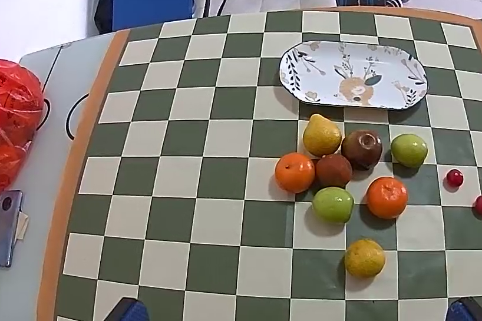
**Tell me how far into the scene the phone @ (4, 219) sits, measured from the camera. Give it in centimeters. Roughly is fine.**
54cm

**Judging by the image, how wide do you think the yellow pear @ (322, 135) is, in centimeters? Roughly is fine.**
6cm

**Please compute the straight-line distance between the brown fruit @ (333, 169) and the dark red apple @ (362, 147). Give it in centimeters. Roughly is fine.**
6cm

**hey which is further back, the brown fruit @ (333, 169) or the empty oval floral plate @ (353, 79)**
The empty oval floral plate

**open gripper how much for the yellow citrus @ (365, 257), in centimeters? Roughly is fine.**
6cm

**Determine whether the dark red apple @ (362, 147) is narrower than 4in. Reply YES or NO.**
YES

